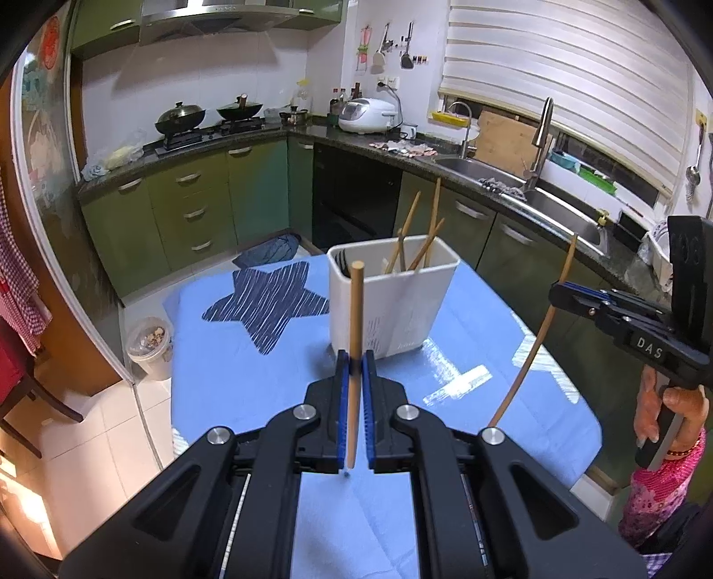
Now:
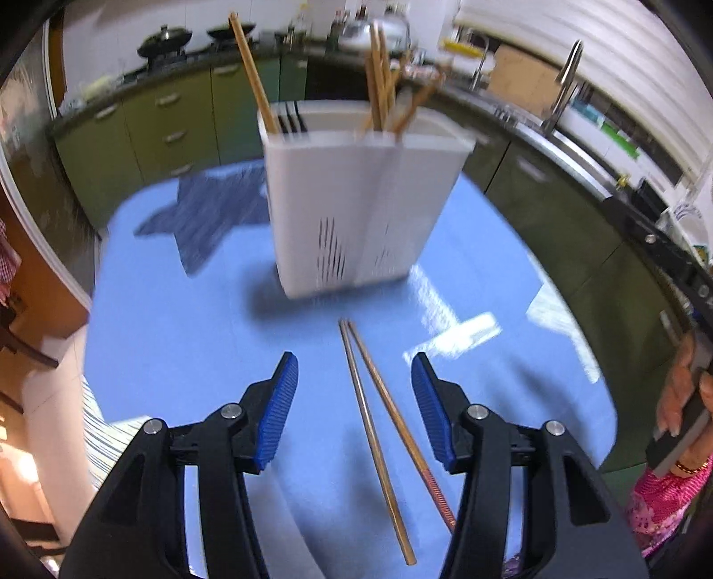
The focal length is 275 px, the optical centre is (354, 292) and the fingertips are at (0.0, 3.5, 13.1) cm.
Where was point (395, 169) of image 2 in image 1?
[414, 284]
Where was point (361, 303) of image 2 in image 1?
[391, 367]
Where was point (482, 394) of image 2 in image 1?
[480, 421]
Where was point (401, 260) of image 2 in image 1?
[418, 335]
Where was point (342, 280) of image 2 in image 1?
[379, 353]
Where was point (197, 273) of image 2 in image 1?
[267, 351]
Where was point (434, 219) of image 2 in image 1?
[439, 303]
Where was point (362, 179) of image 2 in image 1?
[394, 294]
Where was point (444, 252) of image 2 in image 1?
[448, 324]
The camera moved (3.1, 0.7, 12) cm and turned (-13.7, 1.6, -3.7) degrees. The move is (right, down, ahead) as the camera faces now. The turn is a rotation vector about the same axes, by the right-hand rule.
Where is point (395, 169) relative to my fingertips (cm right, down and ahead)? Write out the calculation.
In image 1: (414, 284)
Lens distortion: too large to triangulate
Depth by eye ~ 15.7 cm
Right of the camera ~ 2.5 cm
Down from the camera ~ -7.7 cm
Offset = (right, down, depth) - fingertips = (2.5, -7.7, 15.7) - (0.0, 3.5, 13.1) = (2.5, -11.2, 2.6) cm
Would the fingertips close on that exact spot? no
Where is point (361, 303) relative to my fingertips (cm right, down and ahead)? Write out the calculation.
In image 1: (391, 367)
Lens distortion: too large to triangulate
Depth by eye ~ 25.9 cm
Right of the camera = (x - centre x) * depth / focal length = (361 - 354) * 25.9 / 275 = 0.7 cm
Down from the camera = (y - centre y) * depth / focal length = (303 - 292) * 25.9 / 275 = 1.0 cm
Offset = (right, down, depth) - fingertips = (0.7, 1.0, 25.9) - (0.0, 3.5, 13.1) = (0.7, -2.5, 12.8) cm
Would the fingertips close on that exact spot? no
